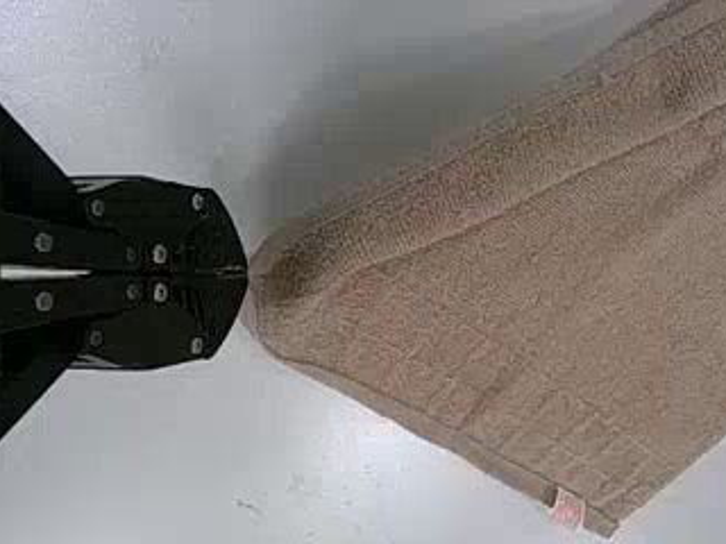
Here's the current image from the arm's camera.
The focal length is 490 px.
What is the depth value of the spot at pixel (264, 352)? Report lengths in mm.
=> about 265 mm
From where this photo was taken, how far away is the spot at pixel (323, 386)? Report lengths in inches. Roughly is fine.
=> about 11 in
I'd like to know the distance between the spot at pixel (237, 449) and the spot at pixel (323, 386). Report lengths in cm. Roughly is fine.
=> about 6 cm
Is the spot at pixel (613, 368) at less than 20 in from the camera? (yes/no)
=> yes
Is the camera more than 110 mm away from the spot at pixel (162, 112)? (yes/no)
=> yes
